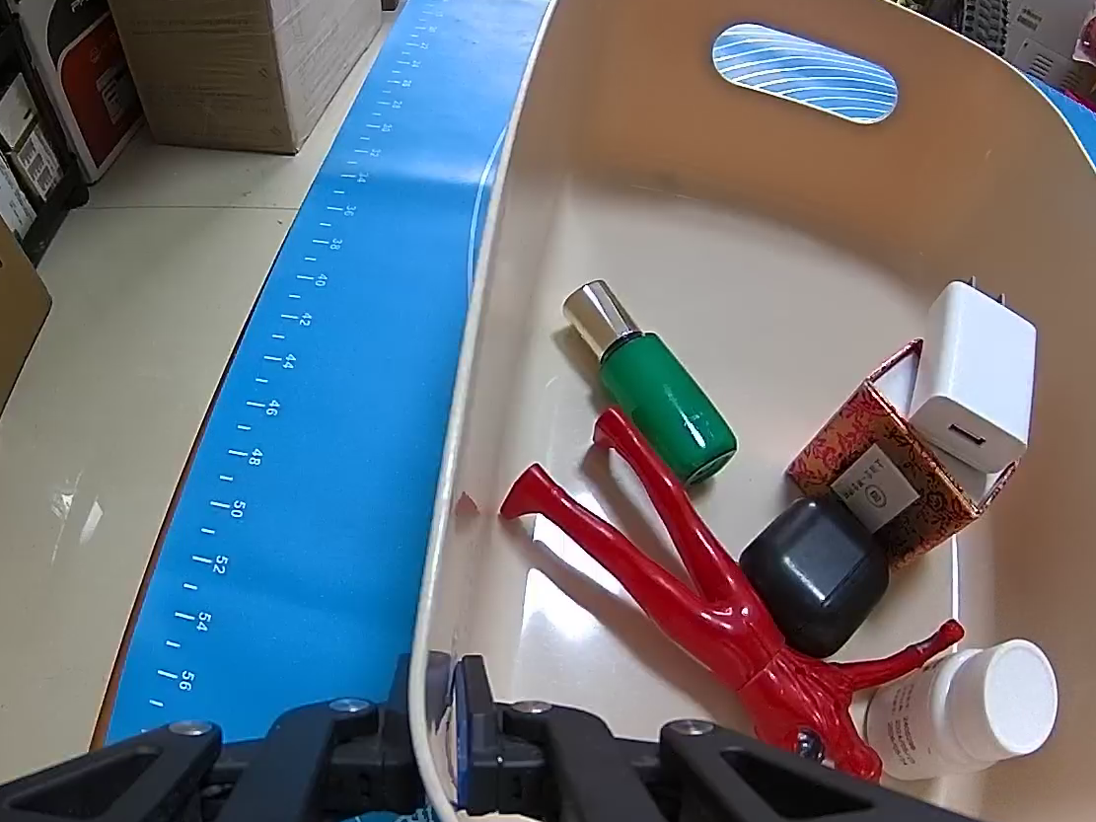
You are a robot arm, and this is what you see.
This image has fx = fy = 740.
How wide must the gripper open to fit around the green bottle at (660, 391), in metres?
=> 0.026 m or so.
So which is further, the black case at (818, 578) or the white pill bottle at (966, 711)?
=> My answer is the black case.
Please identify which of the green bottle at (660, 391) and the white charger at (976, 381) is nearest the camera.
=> The white charger is nearer.
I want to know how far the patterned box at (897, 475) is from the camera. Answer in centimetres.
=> Looks like 19.2 cm.
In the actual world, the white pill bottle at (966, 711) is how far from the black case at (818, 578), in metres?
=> It's about 0.064 m.
